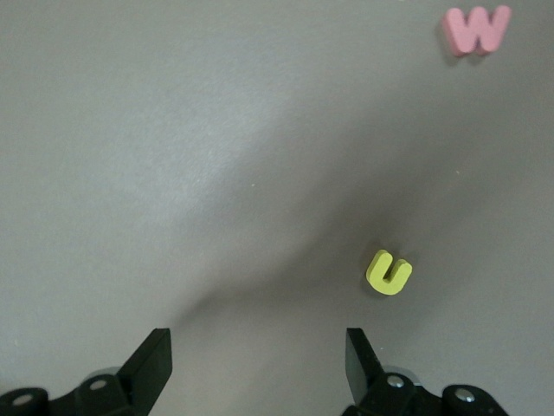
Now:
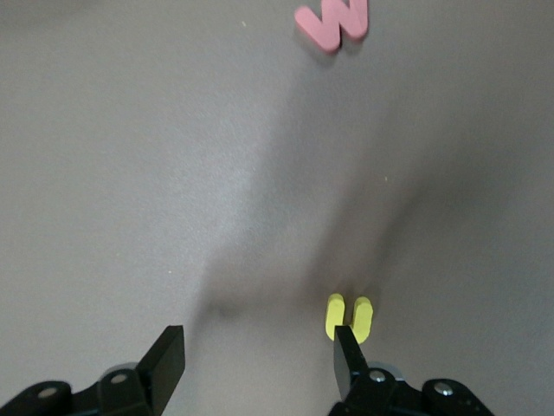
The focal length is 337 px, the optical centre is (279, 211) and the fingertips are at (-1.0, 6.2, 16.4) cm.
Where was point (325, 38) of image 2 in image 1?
[463, 42]
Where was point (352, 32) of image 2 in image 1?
[485, 46]
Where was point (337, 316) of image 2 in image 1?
[383, 267]
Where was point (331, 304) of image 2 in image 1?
[381, 257]
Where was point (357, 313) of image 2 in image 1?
[398, 270]
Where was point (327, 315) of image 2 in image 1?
[375, 264]
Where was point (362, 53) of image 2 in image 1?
[481, 65]
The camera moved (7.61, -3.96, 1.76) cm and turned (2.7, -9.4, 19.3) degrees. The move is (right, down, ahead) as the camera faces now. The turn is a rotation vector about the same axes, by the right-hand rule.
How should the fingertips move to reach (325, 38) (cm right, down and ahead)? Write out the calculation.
Same point in image 1: (463, 42)
Lens distortion: small
Without the rotation = (463, 42) rotated by (-2.7, 9.4, -19.3) degrees = (463, -17)
Shift in x = 463 - 325 = 138 px
Pixels from centre = 463 - 279 = 184 px
Depth = (focal length × move right - pixels from centre × move ahead) / shift = (337 × 7.61 - 184 × 1.76) / 138 = (2564.57 - 323.84) / 138 = 2240.73 / 138 = 16.2 cm
Right of the camera = (x - centre x) × depth / focal length = (325 - 279) × 16.2 / 337 = 2.2 cm
Down from the camera = (y - centre y) × depth / focal length = (38 - 211) × 16.2 / 337 = -8.3 cm
From the fingertips = (right, down, depth) - fingertips = (2.2, -8.3, 16.2) - (-1.0, 6.2, 16.4) = (3.2, -14.5, -0.2) cm
Would closing now pinch that exact spot? no
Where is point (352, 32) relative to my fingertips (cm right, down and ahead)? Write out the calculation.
Same point in image 1: (485, 46)
Lens distortion: small
Without the rotation = (485, 46) rotated by (-2.7, 9.4, -19.3) degrees = (489, -24)
Shift in x = 489 - 352 = 137 px
Pixels from centre = 489 - 279 = 210 px
Depth = (focal length × move right - pixels from centre × move ahead) / shift = (337 × 7.61 - 210 × 1.76) / 137 = (2564.57 - 369.6) / 137 = 2194.97 / 137 = 16.0 cm
Right of the camera = (x - centre x) × depth / focal length = (352 - 279) × 16.0 / 337 = 3.5 cm
Down from the camera = (y - centre y) × depth / focal length = (32 - 211) × 16.0 / 337 = -8.5 cm
From the fingertips = (right, down, depth) - fingertips = (3.5, -8.5, 16.0) - (-1.0, 6.2, 16.4) = (4.5, -14.7, -0.4) cm
Would closing now pinch that exact spot? no
